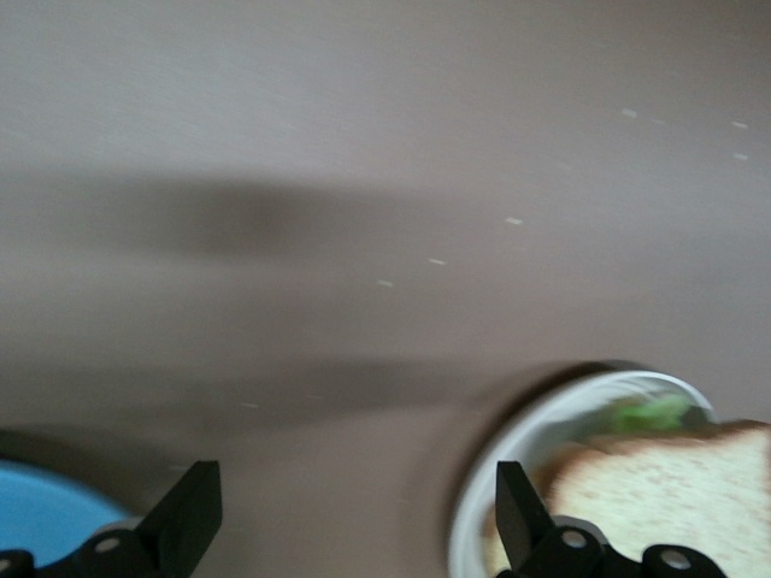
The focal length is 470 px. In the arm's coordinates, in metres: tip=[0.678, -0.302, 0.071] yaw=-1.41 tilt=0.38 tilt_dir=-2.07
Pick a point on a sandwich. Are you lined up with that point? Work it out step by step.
Sandwich: pixel (675, 482)
Where the gripper would land: (321, 369)
Error right in the picture ≈ 0.187 m
Error up in the picture ≈ -0.077 m
Picture right, in the arm's axes = (cos(yaw), sin(yaw)) = (cos(-1.41), sin(-1.41)) = (0.160, -0.987)
Picture up, in the arm's axes = (-sin(yaw), cos(yaw)) = (0.987, 0.160)
Move = error right × picture right + error up × picture up = 0.187 × (0.160, -0.987) + (-0.077) × (0.987, 0.160) = (-0.046, -0.197) m
Target = tip + move = (0.678, -0.302) + (-0.046, -0.197) = (0.632, -0.499) m
Length of the move = √((-0.046)² + (-0.197)²) = 0.202 m
Lined up (within 0.02 m)? 0.202 ≥ 0.02, so no
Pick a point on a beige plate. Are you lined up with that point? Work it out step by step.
Beige plate: pixel (530, 422)
Where the gripper would land: (321, 369)
Error right in the picture ≈ 0.122 m
Error up in the picture ≈ -0.053 m
Picture right, in the arm's axes = (cos(yaw), sin(yaw)) = (cos(-1.41), sin(-1.41)) = (0.160, -0.987)
Picture up, in the arm's axes = (-sin(yaw), cos(yaw)) = (0.987, 0.160)
Move = error right × picture right + error up × picture up = 0.122 × (0.160, -0.987) + (-0.053) × (0.987, 0.160) = (-0.033, -0.129) m
Target = tip + move = (0.678, -0.302) + (-0.033, -0.129) = (0.645, -0.431) m
Length of the move = √((-0.033)² + (-0.129)²) = 0.133 m
Lined up (within 0.02 m)? 0.133 ≥ 0.02, so no
